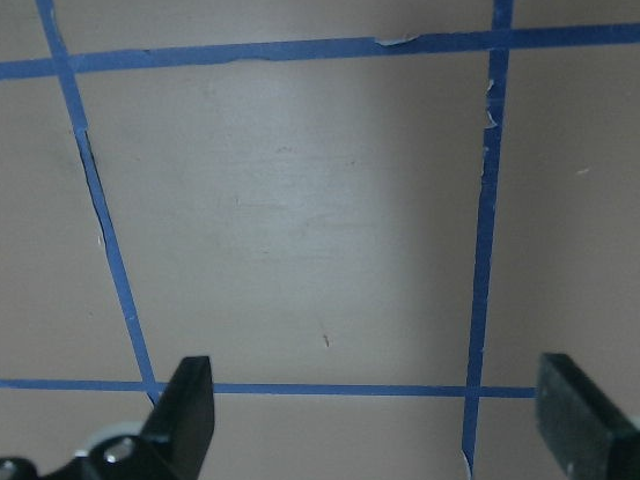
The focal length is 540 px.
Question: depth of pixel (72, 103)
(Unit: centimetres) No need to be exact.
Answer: 31 centimetres

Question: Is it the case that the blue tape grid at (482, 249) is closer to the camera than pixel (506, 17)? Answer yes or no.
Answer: no

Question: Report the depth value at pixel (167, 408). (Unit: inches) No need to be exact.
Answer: 5 inches

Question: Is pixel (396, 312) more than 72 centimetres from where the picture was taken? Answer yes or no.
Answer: no

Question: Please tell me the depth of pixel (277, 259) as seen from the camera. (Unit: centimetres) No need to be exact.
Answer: 35 centimetres

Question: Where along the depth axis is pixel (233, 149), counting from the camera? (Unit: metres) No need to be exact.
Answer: 0.32 metres

